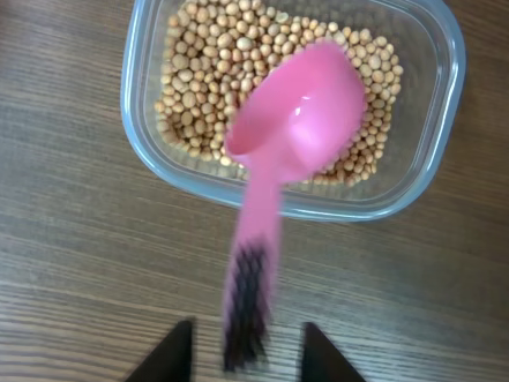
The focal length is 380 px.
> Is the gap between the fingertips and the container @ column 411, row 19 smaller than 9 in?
Yes
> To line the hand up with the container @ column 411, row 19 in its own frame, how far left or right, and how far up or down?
3.1 in right, then 3.0 in up
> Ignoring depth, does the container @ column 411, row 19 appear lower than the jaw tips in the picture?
No
